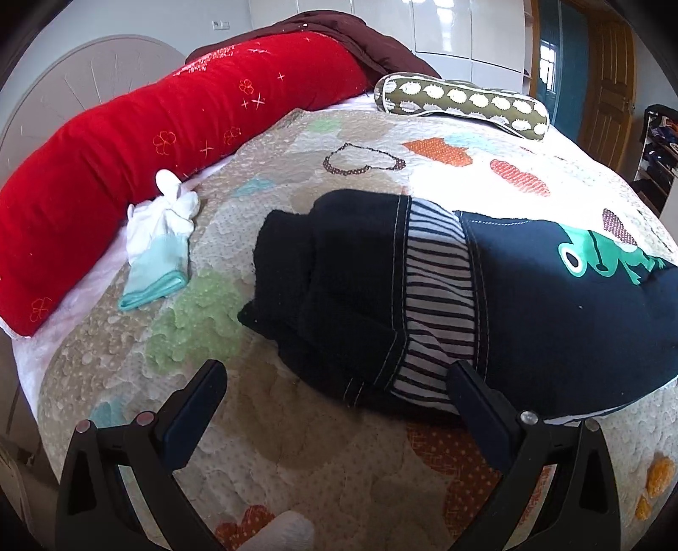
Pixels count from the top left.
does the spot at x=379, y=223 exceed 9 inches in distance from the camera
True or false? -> False
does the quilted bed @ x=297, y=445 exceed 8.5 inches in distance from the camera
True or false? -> False
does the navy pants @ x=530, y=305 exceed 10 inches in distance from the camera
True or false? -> False
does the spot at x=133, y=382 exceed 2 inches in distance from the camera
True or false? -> True
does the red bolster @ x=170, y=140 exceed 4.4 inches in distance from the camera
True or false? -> True
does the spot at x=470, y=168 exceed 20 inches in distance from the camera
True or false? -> False
